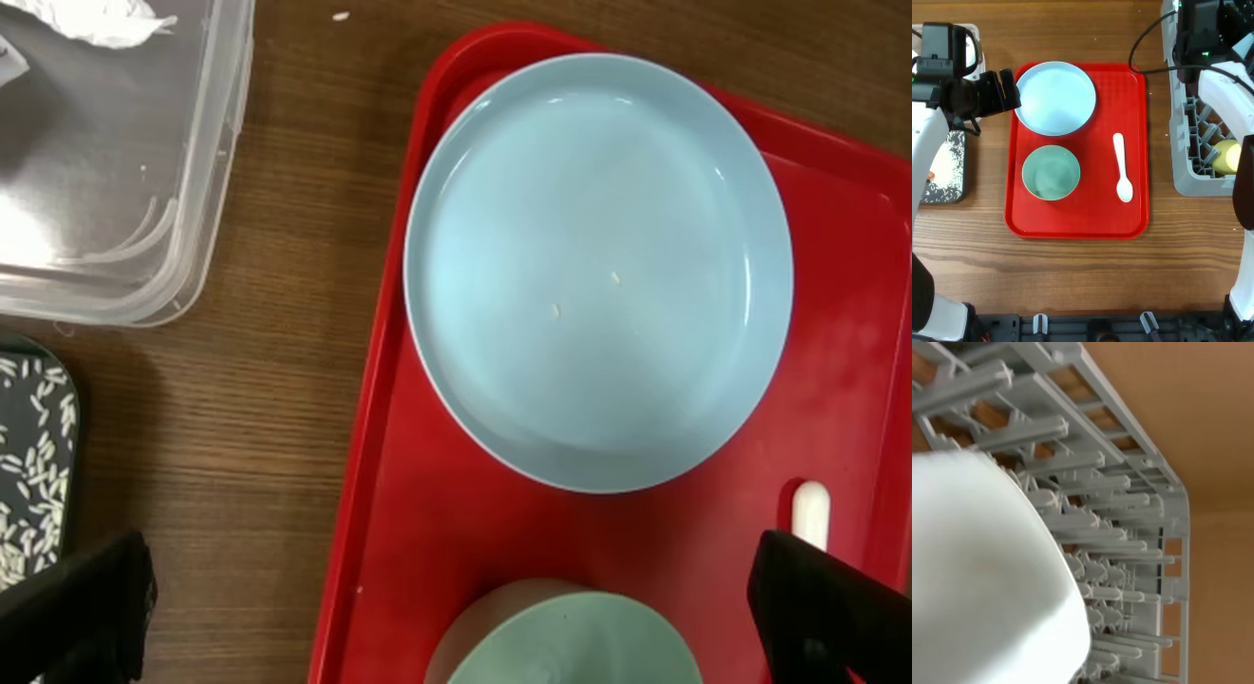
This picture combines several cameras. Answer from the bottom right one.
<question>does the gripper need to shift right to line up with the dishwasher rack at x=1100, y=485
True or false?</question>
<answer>false</answer>
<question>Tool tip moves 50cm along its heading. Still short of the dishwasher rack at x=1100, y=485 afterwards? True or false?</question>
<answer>false</answer>
